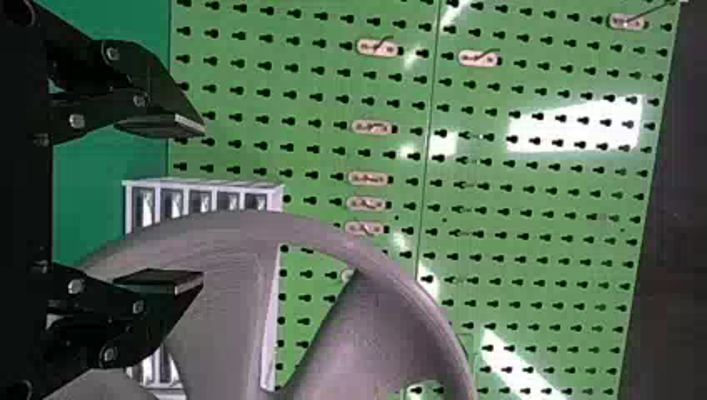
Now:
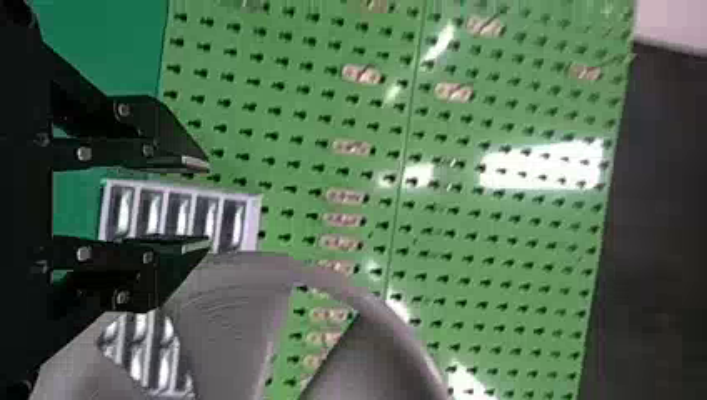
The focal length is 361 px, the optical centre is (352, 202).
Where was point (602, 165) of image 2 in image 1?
[648, 127]
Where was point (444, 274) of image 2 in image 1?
[476, 252]
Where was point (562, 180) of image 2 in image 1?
[603, 146]
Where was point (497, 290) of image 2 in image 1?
[534, 266]
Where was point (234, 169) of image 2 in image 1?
[253, 159]
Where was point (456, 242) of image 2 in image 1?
[487, 218]
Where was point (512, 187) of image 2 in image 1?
[547, 157]
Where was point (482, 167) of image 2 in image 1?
[513, 138]
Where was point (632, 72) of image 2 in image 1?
[683, 18]
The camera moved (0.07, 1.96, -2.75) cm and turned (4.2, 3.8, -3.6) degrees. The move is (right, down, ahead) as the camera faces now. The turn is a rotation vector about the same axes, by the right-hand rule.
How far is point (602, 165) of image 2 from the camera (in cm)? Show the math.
Match in image 1: (648, 127)
Lens distortion: small
Without the rotation = (648, 127) rotated by (-4.2, -3.8, 3.6) degrees = (610, 174)
Disparity in y = 174 - 165 = 9 px, too small to triangulate
Depth ≈ 83.8 cm
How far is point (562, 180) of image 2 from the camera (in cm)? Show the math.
Match in image 1: (603, 146)
Lens distortion: small
Without the rotation = (603, 146) rotated by (-4.2, -3.8, 3.6) degrees = (569, 189)
Disparity in y = 189 - 180 = 9 px, too small to triangulate
Depth ≈ 82.3 cm
